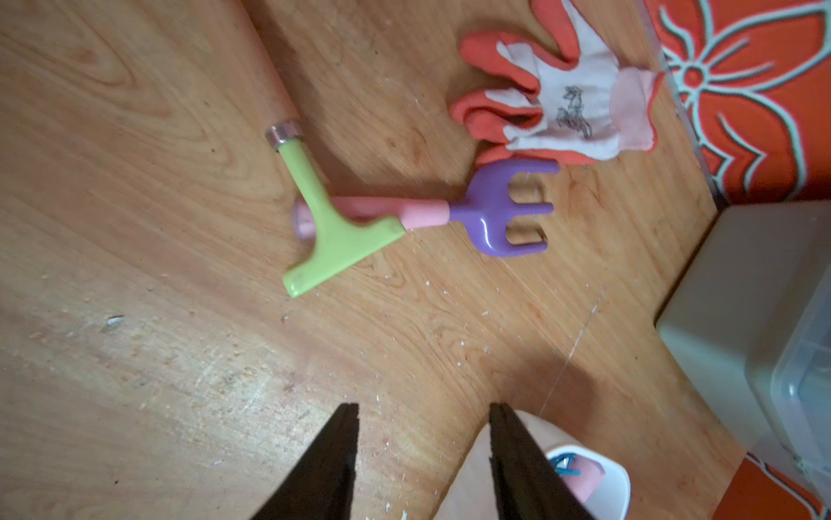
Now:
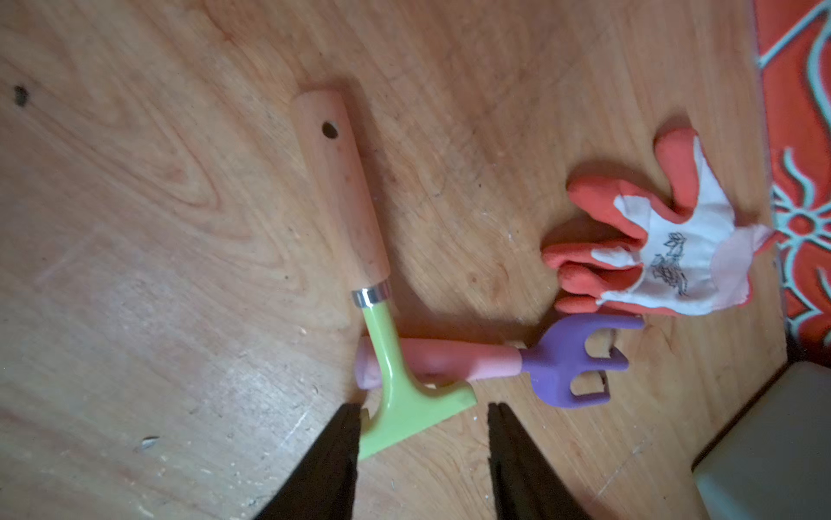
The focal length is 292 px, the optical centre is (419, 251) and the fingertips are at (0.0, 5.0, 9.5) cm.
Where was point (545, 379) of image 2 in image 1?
[476, 225]
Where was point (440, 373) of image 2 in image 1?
[370, 216]
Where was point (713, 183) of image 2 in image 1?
[591, 33]
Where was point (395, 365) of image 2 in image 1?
[319, 197]
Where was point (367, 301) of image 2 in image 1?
[278, 138]
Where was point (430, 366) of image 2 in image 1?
[359, 211]
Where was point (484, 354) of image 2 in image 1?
[411, 201]
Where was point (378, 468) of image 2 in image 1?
[343, 338]
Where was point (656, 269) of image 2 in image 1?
[562, 121]
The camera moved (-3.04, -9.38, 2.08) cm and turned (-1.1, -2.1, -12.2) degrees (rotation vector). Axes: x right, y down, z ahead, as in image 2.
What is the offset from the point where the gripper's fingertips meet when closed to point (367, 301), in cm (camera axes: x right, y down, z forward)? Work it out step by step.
In image 1: (278, 138)
Lens distortion: small
Without the rotation = (278, 138) rotated by (1.1, 2.1, 12.2) degrees = (317, 107)
Disparity in y = 107 - 301 = -194 px
Pixels from centre = 107 - 251 = -144 px
Depth = (focal length * move down - pixels from centre * move ahead) / disparity = (292 * (-9.38) - (-144) * 2.08) / (-194) = (-2738.96 - (-299.52)) / (-194) = -2439.44 / (-194) = 12.6 cm
Right of the camera ≈ -2.3 cm
Down from the camera ≈ 2.0 cm
From the fingertips = (right, down, depth) - fingertips = (-2.3, 2.0, 12.6) - (0.0, 5.0, 9.5) = (-2.3, -3.0, 3.1) cm
Is that point where the fingertips would close? no
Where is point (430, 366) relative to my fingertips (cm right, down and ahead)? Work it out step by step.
In image 1: (359, 211)
Lens distortion: small
Without the rotation = (359, 211) rotated by (1.1, 2.1, 12.2) degrees = (380, 195)
Disparity in y = 195 - 366 = -171 px
Pixels from centre = 195 - 251 = -56 px
Depth = (focal length * move down - pixels from centre * move ahead) / disparity = (292 * (-9.38) - (-56) * 2.08) / (-171) = (-2738.96 - (-116.48)) / (-171) = -2622.48 / (-171) = 15.3 cm
Right of the camera ≈ 0.6 cm
Down from the camera ≈ 5.7 cm
From the fingertips = (right, down, depth) - fingertips = (0.6, 5.7, 15.3) - (0.0, 5.0, 9.5) = (0.6, 0.7, 5.8) cm
Is that point where the fingertips would close? no
